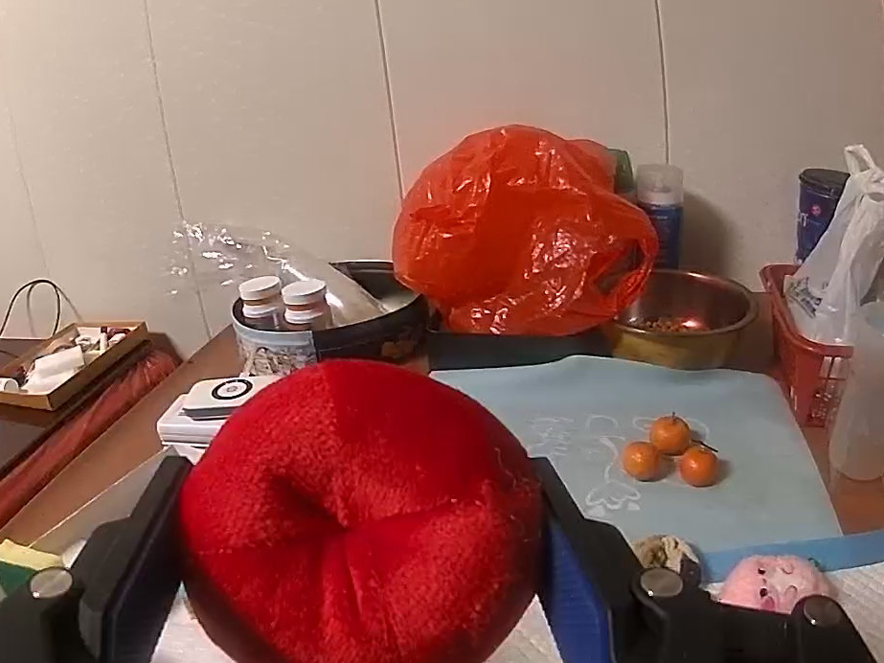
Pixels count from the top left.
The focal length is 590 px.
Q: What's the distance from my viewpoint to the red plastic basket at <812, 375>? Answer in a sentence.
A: In camera coordinates, the red plastic basket at <812, 375> has a depth of 426 mm.
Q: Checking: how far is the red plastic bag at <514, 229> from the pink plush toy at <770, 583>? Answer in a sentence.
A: The Euclidean distance from the red plastic bag at <514, 229> to the pink plush toy at <770, 583> measures 430 mm.
